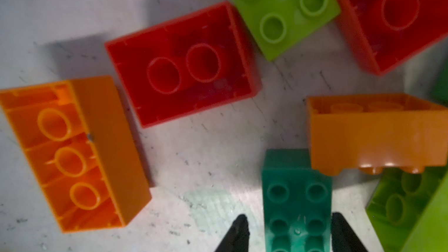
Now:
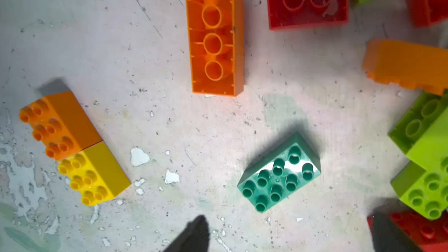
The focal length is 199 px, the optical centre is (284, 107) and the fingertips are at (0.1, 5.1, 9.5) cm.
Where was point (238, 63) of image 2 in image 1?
[121, 174]
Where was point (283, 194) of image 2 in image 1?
out of view
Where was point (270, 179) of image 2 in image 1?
out of view
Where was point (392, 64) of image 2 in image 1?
[338, 150]
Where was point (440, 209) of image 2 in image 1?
out of view
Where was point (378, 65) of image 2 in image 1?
[317, 156]
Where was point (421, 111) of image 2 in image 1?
[401, 183]
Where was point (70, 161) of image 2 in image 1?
out of view
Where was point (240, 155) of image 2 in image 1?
out of view
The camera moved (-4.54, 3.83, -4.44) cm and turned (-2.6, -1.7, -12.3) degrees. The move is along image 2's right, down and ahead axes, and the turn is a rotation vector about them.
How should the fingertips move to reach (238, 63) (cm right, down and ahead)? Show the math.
Same point in image 1: (121, 174)
Lens distortion: small
With the camera's turn undone = (121, 174) rotated by (2.6, 1.7, 12.3) degrees = (123, 129)
Disparity in x = 123 - 238 = -115 px
Pixels from centre = 123 - 284 = -161 px
Depth = (focal length * move right - pixels from centre * move ahead) / disparity = (199 * (-4.54) - (-161) * (-4.44)) / (-115) = (-903.46 - 714.84) / (-115) = -1618.3 / (-115) = 14.1 cm
Right of the camera ~ -3.3 cm
Down from the camera ~ -2.9 cm
From the fingertips = (right, down, depth) - fingertips = (-3.3, -2.9, 14.1) - (0.1, 5.1, 9.5) = (-3.4, -8.0, 4.6) cm
Would closing now pinch that exact spot? no
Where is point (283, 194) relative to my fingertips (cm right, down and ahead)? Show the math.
Same point in image 1: out of view, so can't triangulate
Depth ~ 15.7 cm
Right of the camera ~ -0.1 cm
Down from the camera ~ 6.3 cm
From the fingertips = (right, down, depth) - fingertips = (-0.1, 6.3, 15.7) - (0.1, 5.1, 9.5) = (-0.2, 1.2, 6.2) cm
Would closing now pinch that exact spot? no
